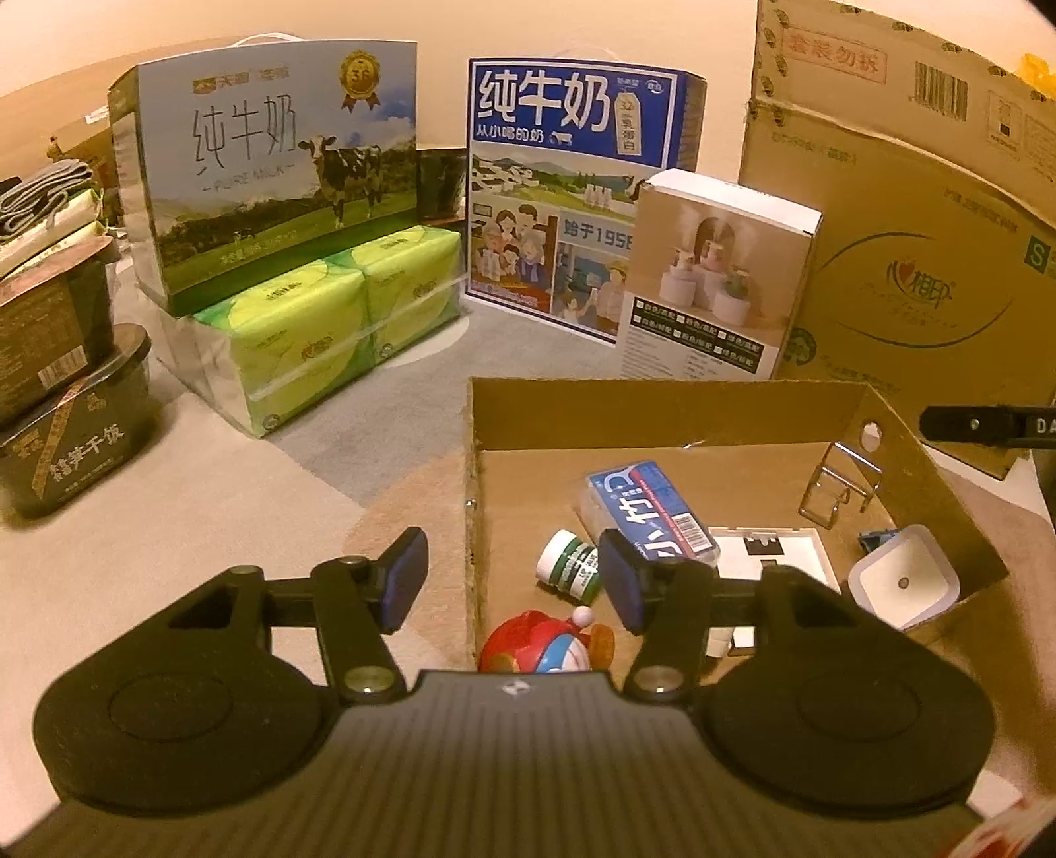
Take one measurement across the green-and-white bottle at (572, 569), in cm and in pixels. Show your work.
Actual size ≈ 3.3 cm
Opposite edges: (559, 596), (587, 541)
Size in pixels = √((587 - 559)² + (596 - 541)²) = 62 px
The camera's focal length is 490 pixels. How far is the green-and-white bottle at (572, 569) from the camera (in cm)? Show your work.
Distance = focal length · actual size / size in pixels = 490 · 3.3 / 62 = 26.1 cm
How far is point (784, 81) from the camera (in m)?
0.309
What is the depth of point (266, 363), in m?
0.320
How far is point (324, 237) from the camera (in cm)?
39.3
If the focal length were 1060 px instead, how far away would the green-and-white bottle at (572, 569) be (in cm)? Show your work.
Distance = focal length · actual size / size in pixels = 1060 · 3.3 / 62 = 56.4 cm
